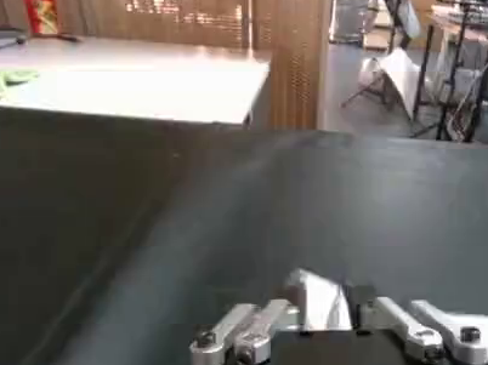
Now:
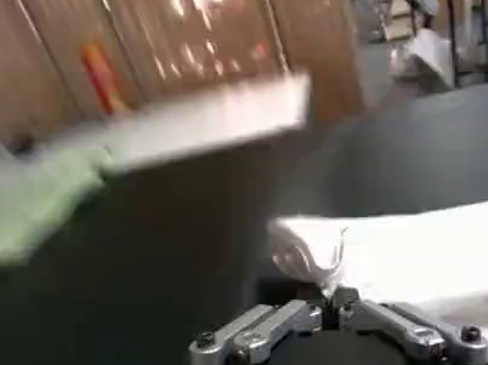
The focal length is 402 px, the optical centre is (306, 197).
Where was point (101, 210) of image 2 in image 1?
out of view
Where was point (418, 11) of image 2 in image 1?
[399, 29]
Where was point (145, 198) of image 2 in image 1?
[24, 154]
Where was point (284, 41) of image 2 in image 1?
[256, 13]
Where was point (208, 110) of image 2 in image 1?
[149, 65]
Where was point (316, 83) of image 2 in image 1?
[277, 72]
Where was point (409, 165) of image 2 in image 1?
[338, 211]
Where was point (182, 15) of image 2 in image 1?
out of view
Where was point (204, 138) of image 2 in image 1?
[130, 98]
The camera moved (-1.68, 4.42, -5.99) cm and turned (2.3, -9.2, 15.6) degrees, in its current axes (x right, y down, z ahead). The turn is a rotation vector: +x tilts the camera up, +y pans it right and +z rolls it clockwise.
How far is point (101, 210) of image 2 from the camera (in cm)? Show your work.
Match in image 1: out of view, so can't triangulate
Depth by eye: about 53.4 cm
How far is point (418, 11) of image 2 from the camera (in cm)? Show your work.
Match in image 1: (399, 29)
Lens distortion: small
Without the rotation = (399, 29) rotated by (-2.3, 9.2, -15.6) degrees = (418, 13)
Parallax in y = 13 - 11 = 2 px, too small to triangulate
Depth by eye: about 365.1 cm
